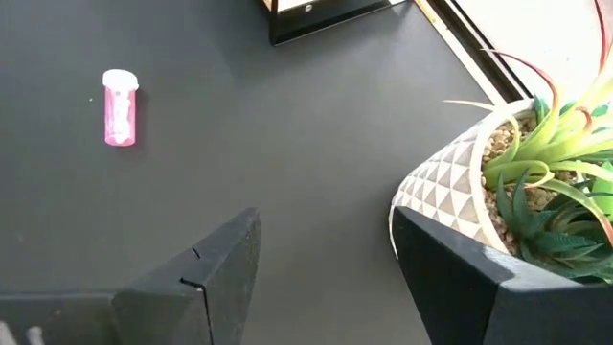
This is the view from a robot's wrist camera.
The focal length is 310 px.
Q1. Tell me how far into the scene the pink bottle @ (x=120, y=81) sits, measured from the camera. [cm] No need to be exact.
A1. Maybe 27 cm.

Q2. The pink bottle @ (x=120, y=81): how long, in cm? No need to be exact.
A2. That's around 7 cm.

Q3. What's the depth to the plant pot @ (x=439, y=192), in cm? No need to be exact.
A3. Roughly 20 cm from the viewpoint.

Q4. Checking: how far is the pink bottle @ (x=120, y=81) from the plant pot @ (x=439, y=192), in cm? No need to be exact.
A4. Estimated: 27 cm.

